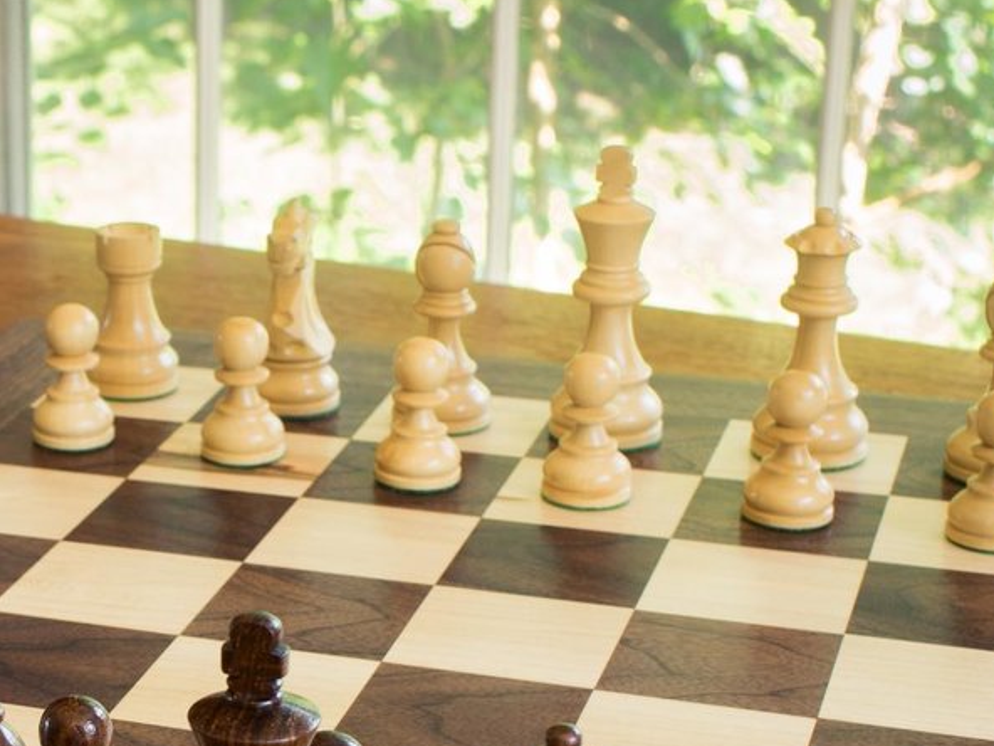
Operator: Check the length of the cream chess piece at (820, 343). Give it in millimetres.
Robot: 83
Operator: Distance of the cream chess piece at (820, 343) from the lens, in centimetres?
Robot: 121.9
